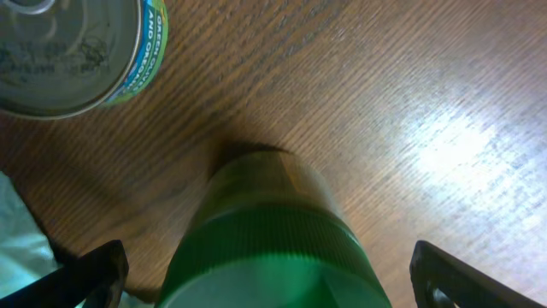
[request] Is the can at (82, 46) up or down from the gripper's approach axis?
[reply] up
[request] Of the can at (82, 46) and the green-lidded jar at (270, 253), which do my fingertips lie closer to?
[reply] closer: the green-lidded jar
